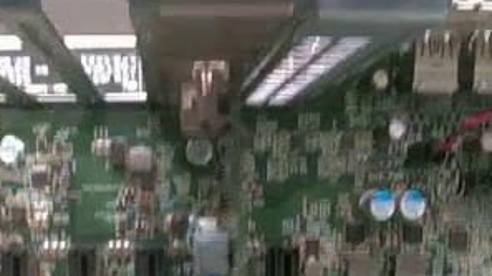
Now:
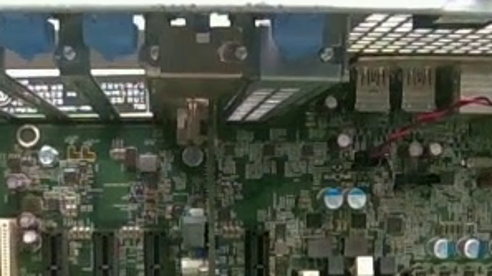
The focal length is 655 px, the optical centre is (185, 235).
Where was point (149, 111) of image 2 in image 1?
[143, 91]
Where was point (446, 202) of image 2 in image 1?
out of view
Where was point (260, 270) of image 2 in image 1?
out of view
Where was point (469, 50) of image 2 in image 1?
out of view
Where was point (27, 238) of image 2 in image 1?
out of view
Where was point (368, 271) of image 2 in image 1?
out of view
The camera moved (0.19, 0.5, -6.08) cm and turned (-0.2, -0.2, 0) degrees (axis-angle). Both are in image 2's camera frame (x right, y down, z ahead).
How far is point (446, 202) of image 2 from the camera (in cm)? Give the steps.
Match in image 1: out of view, so can't triangulate
Estimated depth ≈ 26.9 cm
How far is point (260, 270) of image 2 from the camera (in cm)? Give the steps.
Match in image 1: out of view, so can't triangulate
Estimated depth ≈ 26.5 cm
